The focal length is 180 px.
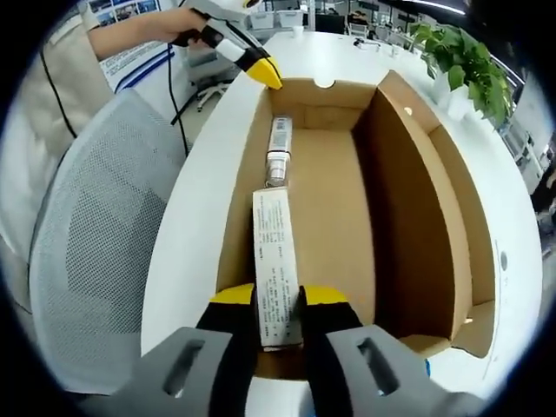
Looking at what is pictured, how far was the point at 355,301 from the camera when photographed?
152 mm

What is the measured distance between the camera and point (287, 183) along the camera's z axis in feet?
0.712

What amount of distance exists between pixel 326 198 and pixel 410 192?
0.097m

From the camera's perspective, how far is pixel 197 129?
155.7 centimetres

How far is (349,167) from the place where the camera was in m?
0.227

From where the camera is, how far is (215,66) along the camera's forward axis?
4.664 feet

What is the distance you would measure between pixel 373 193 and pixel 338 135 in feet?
0.361

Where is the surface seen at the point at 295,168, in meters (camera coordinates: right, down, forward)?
(0.022, -0.047, 0.231)

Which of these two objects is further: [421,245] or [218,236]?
[218,236]

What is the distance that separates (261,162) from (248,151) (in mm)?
43

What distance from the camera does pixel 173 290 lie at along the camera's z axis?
0.168 metres

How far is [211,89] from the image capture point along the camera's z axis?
171.0 centimetres

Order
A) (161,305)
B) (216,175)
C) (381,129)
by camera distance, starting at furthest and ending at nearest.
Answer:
(216,175), (381,129), (161,305)

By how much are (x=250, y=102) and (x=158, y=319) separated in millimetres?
400

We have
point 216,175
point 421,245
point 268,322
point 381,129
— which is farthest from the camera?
point 216,175

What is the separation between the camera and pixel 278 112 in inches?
9.60

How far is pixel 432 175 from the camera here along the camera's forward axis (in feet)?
0.370

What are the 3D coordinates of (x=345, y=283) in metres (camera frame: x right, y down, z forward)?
(0.066, 0.078, 0.161)

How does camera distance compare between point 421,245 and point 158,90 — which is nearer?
point 421,245

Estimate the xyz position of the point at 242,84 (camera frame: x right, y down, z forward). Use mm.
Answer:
(-90, -303, 383)

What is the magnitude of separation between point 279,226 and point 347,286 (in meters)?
0.101

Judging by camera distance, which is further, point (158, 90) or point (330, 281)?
point (158, 90)

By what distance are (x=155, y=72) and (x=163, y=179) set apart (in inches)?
70.08
